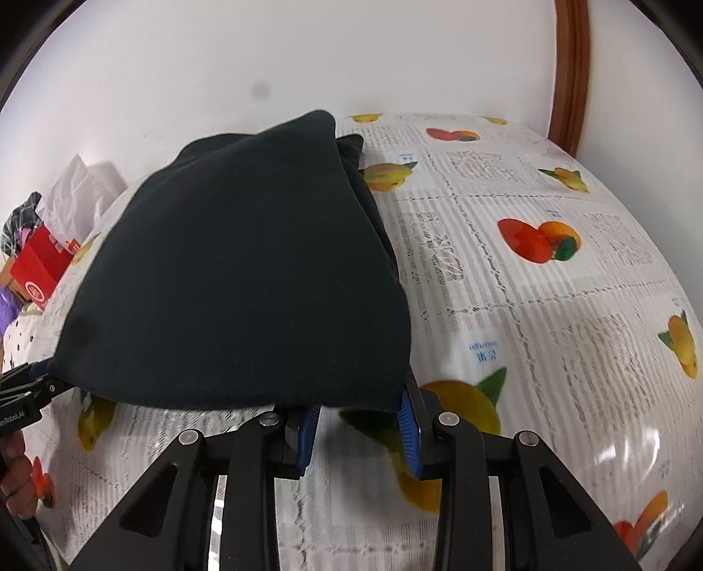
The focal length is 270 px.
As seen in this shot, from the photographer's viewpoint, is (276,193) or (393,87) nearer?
(276,193)

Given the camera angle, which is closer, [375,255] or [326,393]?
[326,393]

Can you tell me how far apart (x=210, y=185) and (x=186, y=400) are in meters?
0.139

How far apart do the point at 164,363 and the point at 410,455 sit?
105 millimetres

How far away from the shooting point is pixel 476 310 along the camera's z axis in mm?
149

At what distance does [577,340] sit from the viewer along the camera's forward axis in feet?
0.413

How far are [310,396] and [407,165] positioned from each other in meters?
0.262

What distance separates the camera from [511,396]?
0.381 ft

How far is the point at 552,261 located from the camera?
0.165 m

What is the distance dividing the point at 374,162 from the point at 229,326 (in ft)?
0.825

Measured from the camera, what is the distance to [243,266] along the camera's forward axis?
0.116m

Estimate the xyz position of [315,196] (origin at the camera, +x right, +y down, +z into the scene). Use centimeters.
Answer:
(-2.3, -5.8, 14.3)

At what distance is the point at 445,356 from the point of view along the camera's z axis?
5.31 inches

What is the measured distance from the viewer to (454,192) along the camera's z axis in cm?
22.7

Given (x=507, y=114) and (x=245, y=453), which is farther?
(x=507, y=114)

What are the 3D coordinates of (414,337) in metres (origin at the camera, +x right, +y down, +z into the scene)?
(0.031, 0.021, 0.144)

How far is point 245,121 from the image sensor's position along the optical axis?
399mm

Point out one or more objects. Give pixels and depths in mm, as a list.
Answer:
- tablecloth [549, 284]: 153 mm
- garment [245, 272]: 114 mm
